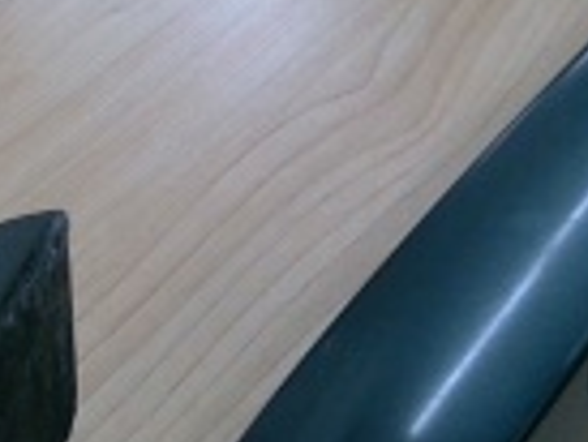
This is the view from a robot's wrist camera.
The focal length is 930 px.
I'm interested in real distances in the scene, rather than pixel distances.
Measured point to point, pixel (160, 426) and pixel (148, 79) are 13.2 cm apart.
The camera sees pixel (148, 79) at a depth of 31.9 cm.
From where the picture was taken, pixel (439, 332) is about 13.8 cm away.
